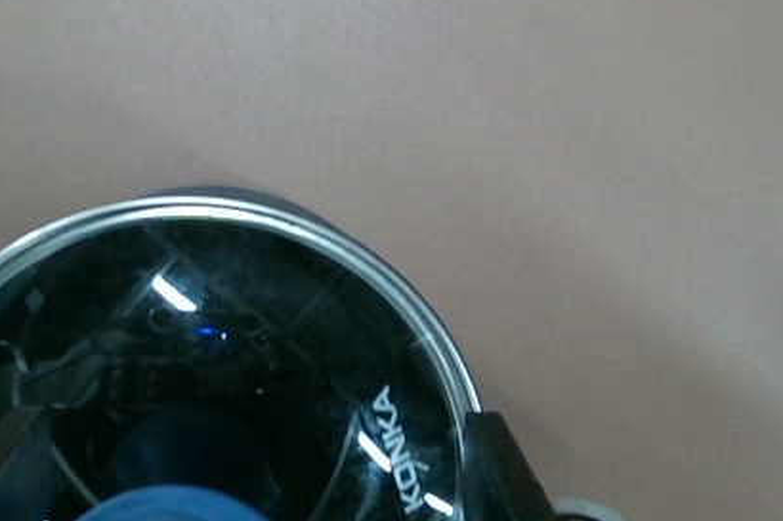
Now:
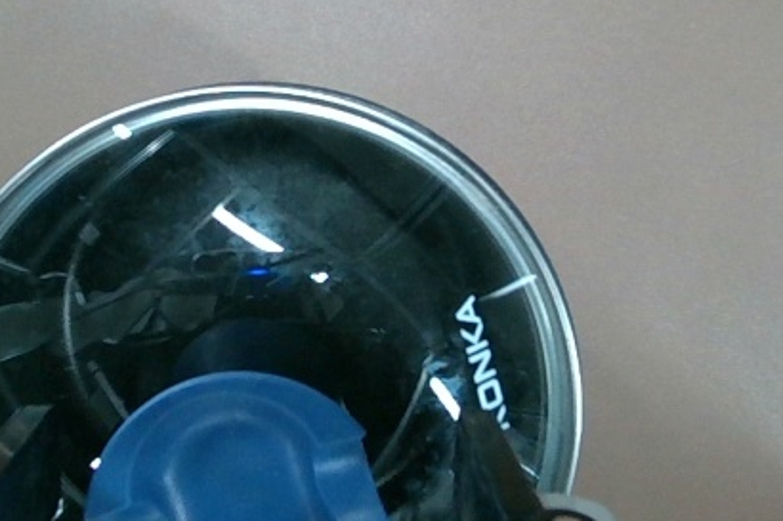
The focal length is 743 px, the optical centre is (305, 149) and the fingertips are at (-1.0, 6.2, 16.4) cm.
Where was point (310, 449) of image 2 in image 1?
out of view
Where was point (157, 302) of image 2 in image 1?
[102, 368]
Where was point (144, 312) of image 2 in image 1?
[90, 378]
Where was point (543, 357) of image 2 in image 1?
[457, 440]
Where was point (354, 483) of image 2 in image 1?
out of view
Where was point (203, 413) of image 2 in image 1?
out of view
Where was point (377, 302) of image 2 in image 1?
[300, 375]
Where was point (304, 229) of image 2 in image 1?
[234, 299]
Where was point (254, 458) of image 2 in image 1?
out of view
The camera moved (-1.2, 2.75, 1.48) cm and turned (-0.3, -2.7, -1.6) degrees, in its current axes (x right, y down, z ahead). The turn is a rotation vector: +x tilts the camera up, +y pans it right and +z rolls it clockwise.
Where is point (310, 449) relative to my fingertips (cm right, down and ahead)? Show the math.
In image 1: out of view, so can't triangulate
Estimated depth: about 14.7 cm
Right of the camera = (x - centre x) * depth / focal length = (310 - 305) * 14.7 / 743 = 0.1 cm
Down from the camera = (y - centre y) * depth / focal length = (449 - 149) * 14.7 / 743 = 5.9 cm
Offset = (right, down, depth) - fingertips = (0.1, 5.9, 14.7) - (-1.0, 6.2, 16.4) = (1.1, -0.3, -1.7) cm
Is that point where the fingertips would close? yes
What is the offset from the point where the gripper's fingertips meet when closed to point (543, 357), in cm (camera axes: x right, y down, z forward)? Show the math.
In image 1: (457, 440)
Lens distortion: small
With the camera's turn undone = (457, 440) rotated by (0.3, 2.7, 1.6) degrees = (485, 443)
Parallax in y = 443 - 357 = 86 px
Pixels from centre = 443 - 149 = 294 px
Depth = (focal length * move down - pixels from centre * move ahead) / parallax = (743 * 2.75 - 294 * 1.48) / 86 = (2043.25 - 435.12) / 86 = 1608.13 / 86 = 18.7 cm
Right of the camera = (x - centre x) * depth / focal length = (543 - 305) * 18.7 / 743 = 6.0 cm
Down from the camera = (y - centre y) * depth / focal length = (357 - 149) * 18.7 / 743 = 5.2 cm
Offset = (right, down, depth) - fingertips = (6.0, 5.2, 18.7) - (-1.0, 6.2, 16.4) = (7.0, -1.0, 2.3) cm
Is that point where the fingertips would close? no
